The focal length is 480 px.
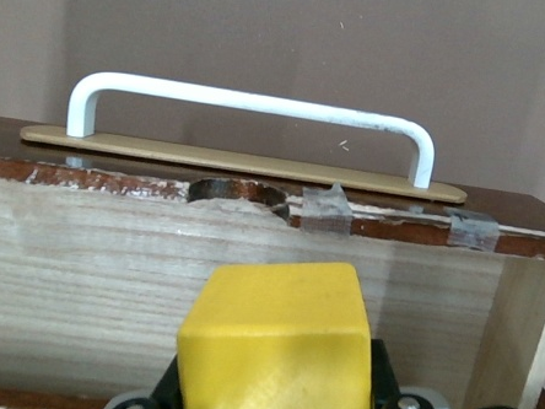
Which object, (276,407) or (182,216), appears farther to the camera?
(182,216)

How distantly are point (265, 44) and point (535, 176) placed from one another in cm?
24.1

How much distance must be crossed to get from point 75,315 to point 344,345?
205 mm

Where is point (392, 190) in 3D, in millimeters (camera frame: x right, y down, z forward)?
(55, -6, 212)

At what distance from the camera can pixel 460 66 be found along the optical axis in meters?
0.344

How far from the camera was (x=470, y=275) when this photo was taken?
0.266 metres

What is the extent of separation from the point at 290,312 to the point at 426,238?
8.2cm

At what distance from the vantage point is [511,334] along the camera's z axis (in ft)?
0.816

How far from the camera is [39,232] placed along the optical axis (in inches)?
10.41

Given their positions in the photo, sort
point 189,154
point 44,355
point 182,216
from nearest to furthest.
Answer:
point 189,154, point 182,216, point 44,355

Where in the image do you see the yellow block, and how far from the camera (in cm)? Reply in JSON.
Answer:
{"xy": [276, 364], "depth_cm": 12.6}

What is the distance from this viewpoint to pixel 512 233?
18.7 centimetres

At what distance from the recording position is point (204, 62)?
0.350 meters

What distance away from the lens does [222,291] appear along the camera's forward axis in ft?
0.485

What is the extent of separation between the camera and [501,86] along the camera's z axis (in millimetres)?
348

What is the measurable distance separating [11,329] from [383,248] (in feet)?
0.706

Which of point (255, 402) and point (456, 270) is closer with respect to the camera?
point (255, 402)

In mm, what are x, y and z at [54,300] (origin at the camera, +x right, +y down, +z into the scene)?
(-121, 53, 277)
